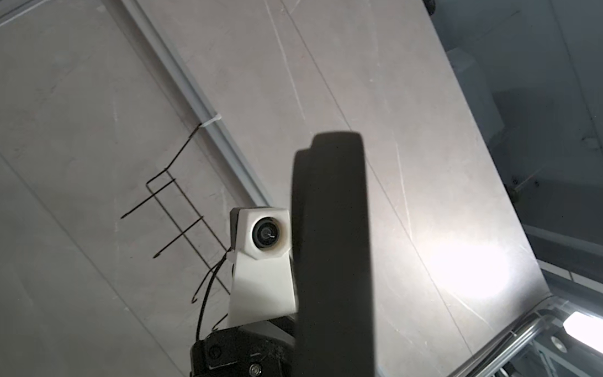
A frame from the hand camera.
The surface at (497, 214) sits 80.1 cm from the camera.
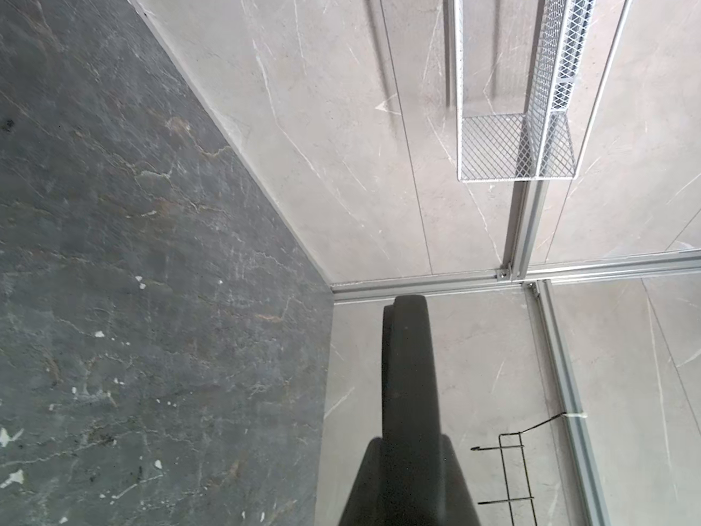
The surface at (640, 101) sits 40.7 cm from the camera.
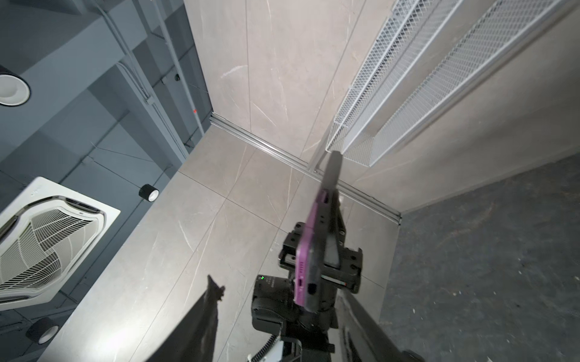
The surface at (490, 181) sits 52.3 cm from the camera.
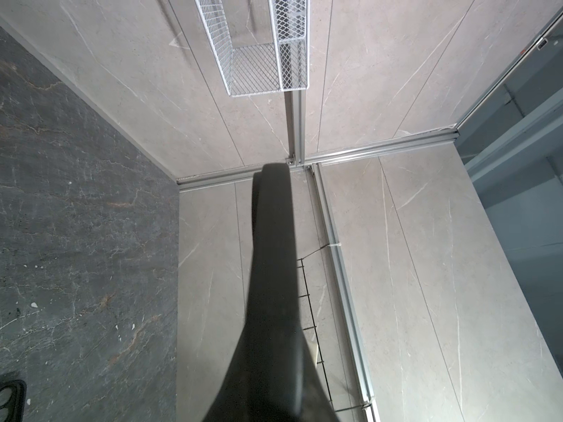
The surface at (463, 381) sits 62.3 cm from the camera.
